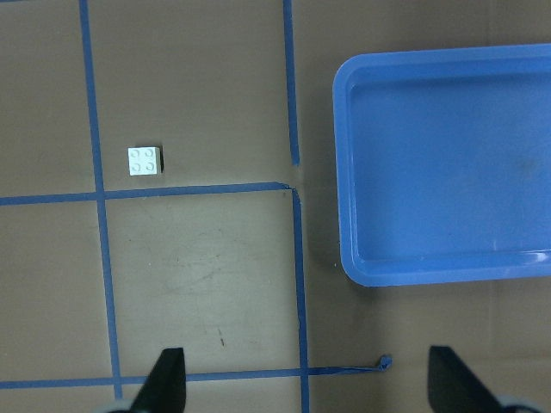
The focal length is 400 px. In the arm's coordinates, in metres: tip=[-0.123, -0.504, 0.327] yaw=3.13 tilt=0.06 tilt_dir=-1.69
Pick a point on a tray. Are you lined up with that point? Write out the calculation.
Tray: pixel (442, 131)
Where the gripper would land: (288, 241)
Offset right in the picture ≈ 0.189 m
Offset up in the picture ≈ 0.131 m
Picture right, in the arm's axes = (cos(yaw), sin(yaw)) = (cos(3.13), sin(3.13)) = (-1.000, 0.012)
Picture up, in the arm's axes = (-sin(yaw), cos(yaw)) = (-0.012, -1.000)
Move = offset right × picture right + offset up × picture up = 0.189 × (-1.000, 0.012) + 0.131 × (-0.012, -1.000) = (-0.191, -0.129) m
Target = tip + move = (-0.123, -0.504) + (-0.191, -0.129) = (-0.314, -0.633) m
Length of the move = √((-0.191)² + (-0.129)²) = 0.230 m
Lined up (within 0.02 m)? 0.230 ≥ 0.02, so no
